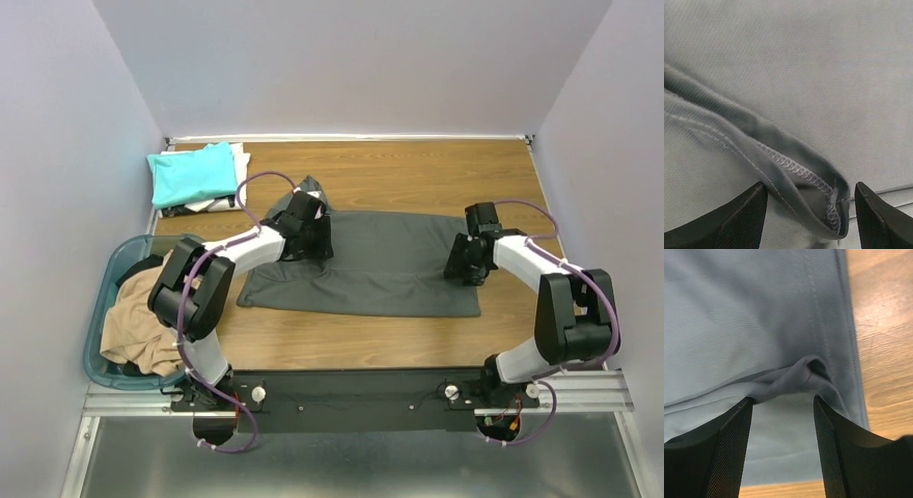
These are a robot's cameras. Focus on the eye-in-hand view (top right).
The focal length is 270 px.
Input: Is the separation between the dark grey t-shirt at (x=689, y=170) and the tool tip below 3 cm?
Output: No.
